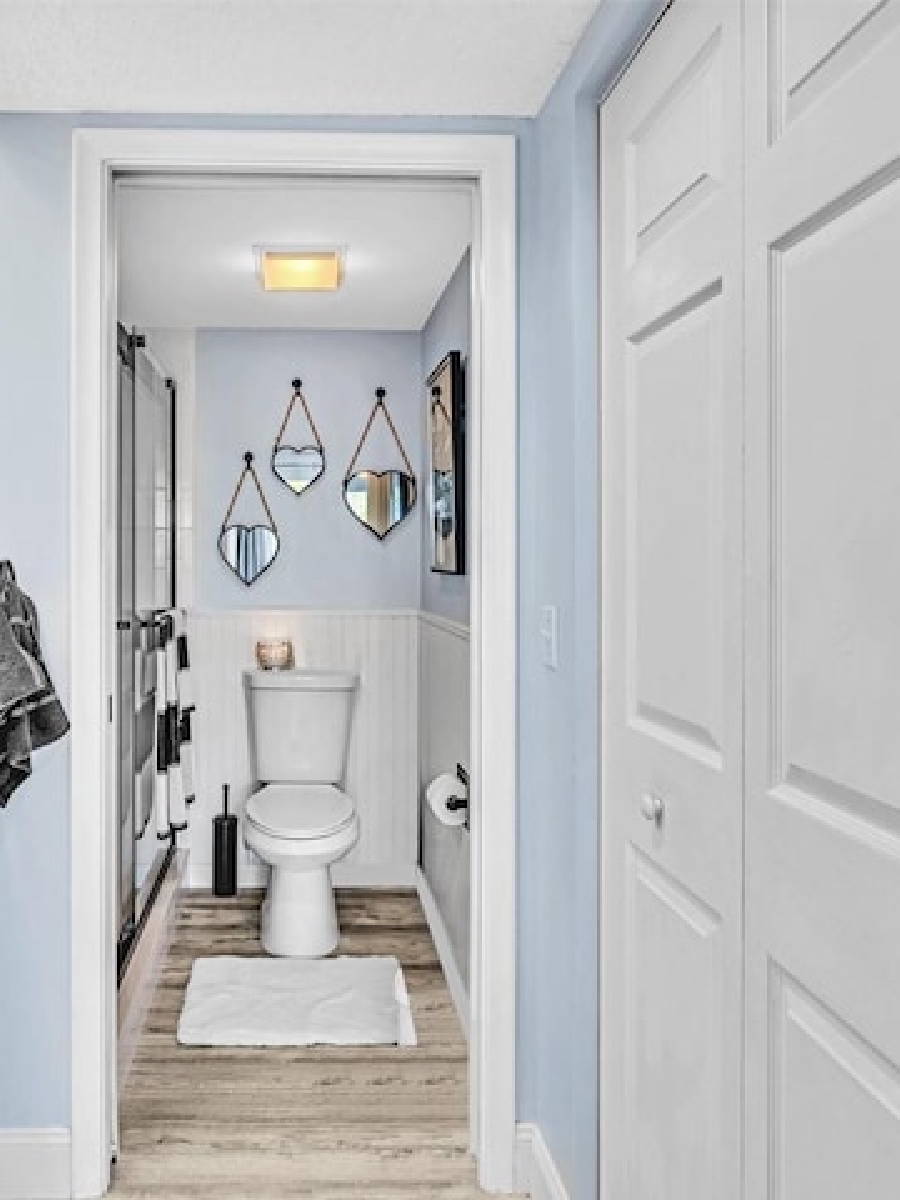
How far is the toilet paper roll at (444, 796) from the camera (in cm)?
306.4
